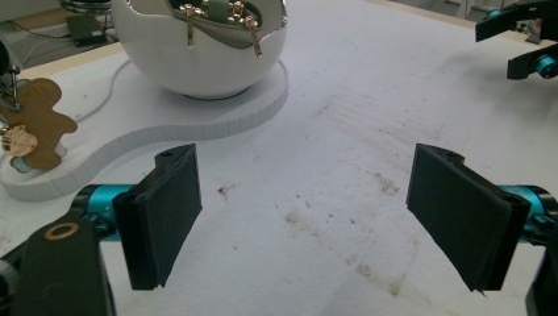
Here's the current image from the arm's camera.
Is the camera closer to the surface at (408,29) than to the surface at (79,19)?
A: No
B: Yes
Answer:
B: Yes
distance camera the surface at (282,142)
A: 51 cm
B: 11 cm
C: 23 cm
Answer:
C: 23 cm
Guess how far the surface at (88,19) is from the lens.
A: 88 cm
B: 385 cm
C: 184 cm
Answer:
C: 184 cm
